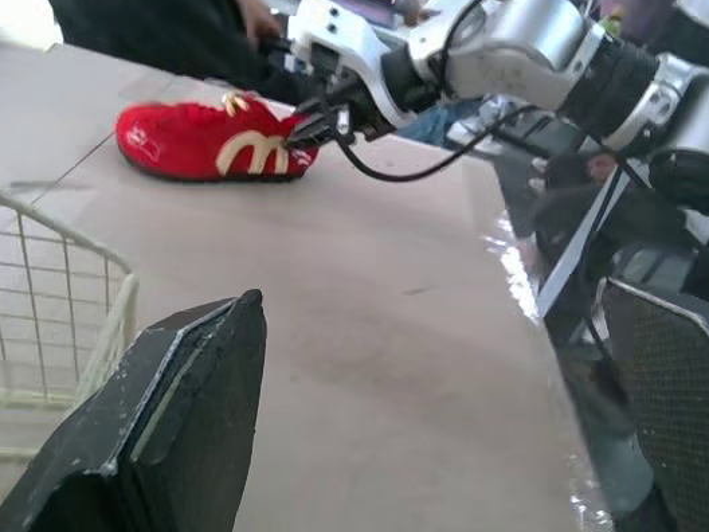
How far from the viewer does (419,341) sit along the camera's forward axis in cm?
34.7

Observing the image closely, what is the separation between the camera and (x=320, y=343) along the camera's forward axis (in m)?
0.325

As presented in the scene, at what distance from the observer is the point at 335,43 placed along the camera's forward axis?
13.99 inches

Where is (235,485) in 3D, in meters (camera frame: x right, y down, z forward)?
(-0.018, 0.033, 0.080)

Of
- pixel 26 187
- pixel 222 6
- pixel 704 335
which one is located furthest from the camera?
pixel 222 6

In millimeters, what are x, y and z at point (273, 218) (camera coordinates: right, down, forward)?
(-64, -38, 426)

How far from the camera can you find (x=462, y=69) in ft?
1.139

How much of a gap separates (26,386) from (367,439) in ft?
0.537

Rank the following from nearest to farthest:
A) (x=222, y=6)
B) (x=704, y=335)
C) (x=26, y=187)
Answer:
(x=704, y=335) → (x=26, y=187) → (x=222, y=6)

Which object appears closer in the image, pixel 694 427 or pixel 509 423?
pixel 694 427

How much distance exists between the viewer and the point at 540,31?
1.014ft

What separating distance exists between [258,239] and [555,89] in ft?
0.744

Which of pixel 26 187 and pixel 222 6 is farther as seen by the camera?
pixel 222 6

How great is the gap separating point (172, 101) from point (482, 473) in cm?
46.6

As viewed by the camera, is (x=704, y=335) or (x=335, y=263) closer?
(x=704, y=335)

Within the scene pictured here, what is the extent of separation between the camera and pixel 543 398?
0.329 metres

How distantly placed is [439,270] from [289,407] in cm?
18.8

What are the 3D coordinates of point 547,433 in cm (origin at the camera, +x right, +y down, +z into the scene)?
(11.2, 9.7, 30.5)

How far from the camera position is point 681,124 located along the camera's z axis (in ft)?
0.986

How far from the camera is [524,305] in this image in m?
0.409

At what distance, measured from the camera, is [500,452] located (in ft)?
0.943

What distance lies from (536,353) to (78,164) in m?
0.371

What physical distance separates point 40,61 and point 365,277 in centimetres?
42.6
